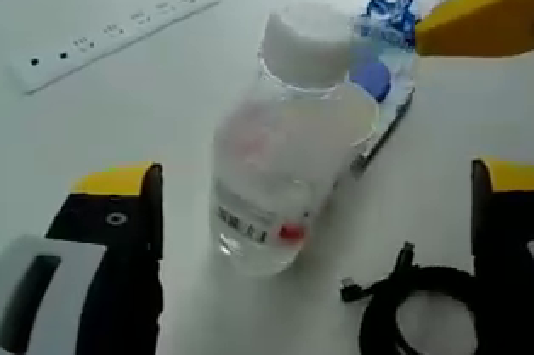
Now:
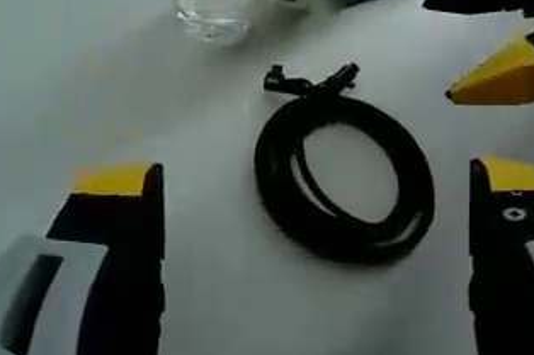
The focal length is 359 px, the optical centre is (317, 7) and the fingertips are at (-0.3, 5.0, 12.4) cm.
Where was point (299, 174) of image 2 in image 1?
[402, 351]
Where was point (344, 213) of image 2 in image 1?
out of view
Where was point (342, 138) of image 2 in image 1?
[423, 302]
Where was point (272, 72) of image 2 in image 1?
[346, 287]
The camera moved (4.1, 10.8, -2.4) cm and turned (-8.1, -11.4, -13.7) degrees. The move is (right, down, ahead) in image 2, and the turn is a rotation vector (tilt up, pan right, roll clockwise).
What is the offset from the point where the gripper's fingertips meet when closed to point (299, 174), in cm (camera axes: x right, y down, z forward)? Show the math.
Match in image 1: (402, 351)
Lens distortion: too large to triangulate
Depth ≈ 17.0 cm
Right of the camera ≈ -0.9 cm
Down from the camera ≈ 8.6 cm
From the fingertips = (right, down, depth) − fingertips = (-0.9, 8.6, 17.0) − (-0.3, 5.0, 12.4) = (-0.6, 3.6, 4.6) cm
Would closing now pinch that exact spot? no
